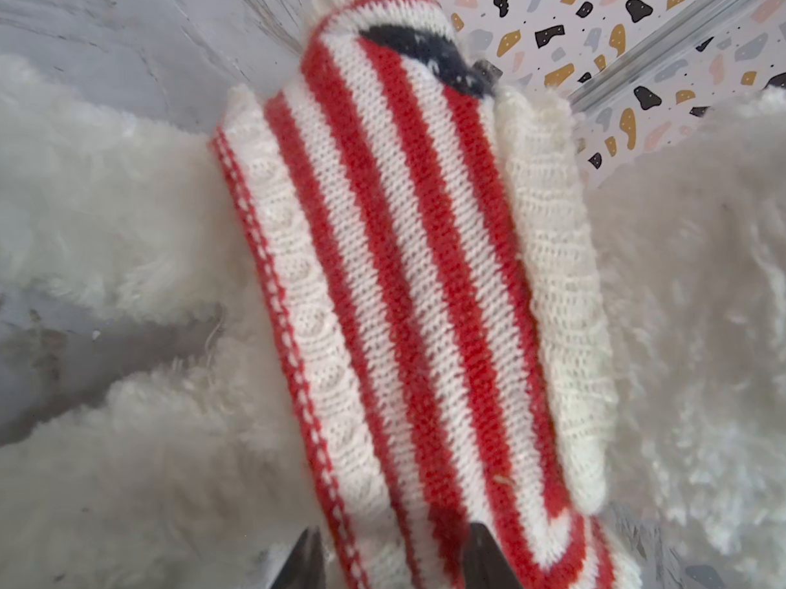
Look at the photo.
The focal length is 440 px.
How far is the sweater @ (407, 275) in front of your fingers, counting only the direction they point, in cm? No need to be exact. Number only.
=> 3
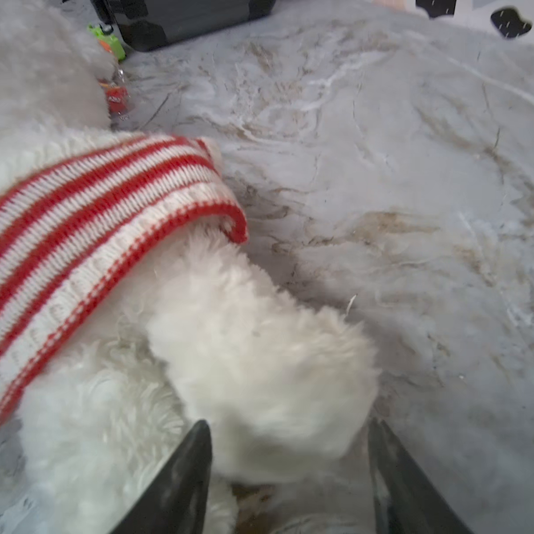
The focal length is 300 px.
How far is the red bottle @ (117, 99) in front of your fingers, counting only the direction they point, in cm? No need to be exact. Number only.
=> 29
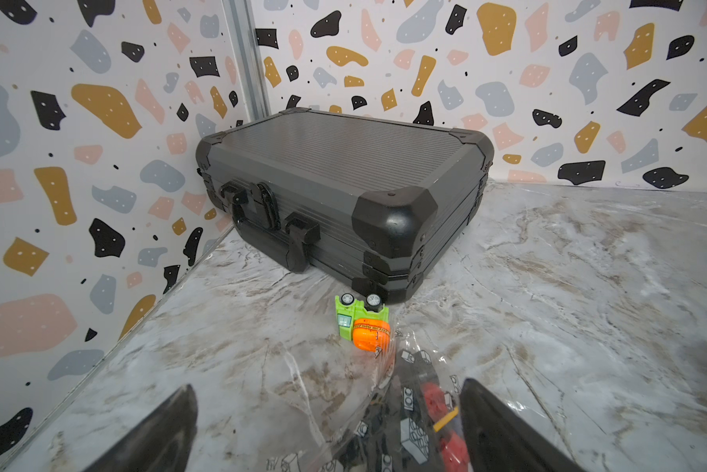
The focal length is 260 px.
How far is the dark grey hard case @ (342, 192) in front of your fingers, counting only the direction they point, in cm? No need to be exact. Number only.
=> 16
